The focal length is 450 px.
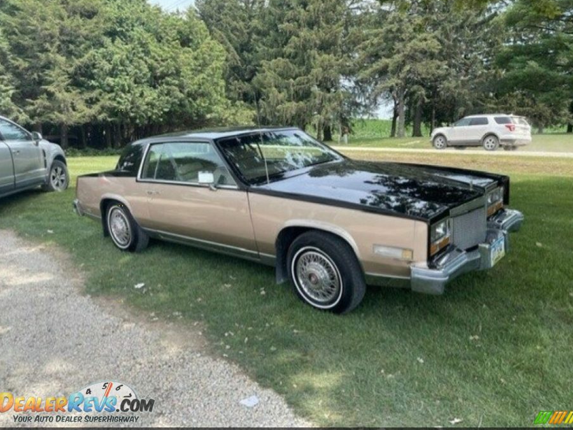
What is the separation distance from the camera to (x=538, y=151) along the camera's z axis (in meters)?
16.7

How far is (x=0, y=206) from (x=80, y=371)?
6795mm

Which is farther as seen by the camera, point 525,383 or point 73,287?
point 73,287

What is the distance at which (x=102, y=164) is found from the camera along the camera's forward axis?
1574 centimetres

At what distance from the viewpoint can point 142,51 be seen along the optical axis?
25918 mm

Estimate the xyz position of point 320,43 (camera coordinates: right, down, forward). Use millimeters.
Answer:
(2535, -12709, 32955)

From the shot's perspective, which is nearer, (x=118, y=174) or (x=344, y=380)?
(x=344, y=380)

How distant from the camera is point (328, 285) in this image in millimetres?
3558

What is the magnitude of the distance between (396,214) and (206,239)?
208 centimetres

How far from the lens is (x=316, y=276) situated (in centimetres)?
359

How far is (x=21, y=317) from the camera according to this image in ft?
12.9

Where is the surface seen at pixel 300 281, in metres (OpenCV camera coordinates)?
(0.12, 0.56, 3.75)

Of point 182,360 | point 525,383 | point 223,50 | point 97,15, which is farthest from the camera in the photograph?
point 223,50

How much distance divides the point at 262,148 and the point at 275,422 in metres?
2.69

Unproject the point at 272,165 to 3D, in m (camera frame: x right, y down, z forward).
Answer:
(-0.14, -0.47, 4.30)

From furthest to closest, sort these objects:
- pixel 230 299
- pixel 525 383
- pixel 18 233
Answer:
pixel 18 233, pixel 230 299, pixel 525 383

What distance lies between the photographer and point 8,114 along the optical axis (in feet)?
77.9

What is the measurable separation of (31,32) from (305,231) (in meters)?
27.3

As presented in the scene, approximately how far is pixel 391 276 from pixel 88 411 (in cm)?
214

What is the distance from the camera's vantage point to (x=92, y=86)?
25.5 m

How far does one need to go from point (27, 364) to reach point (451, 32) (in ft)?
114

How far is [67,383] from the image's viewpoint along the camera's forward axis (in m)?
2.96

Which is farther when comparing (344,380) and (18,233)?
(18,233)
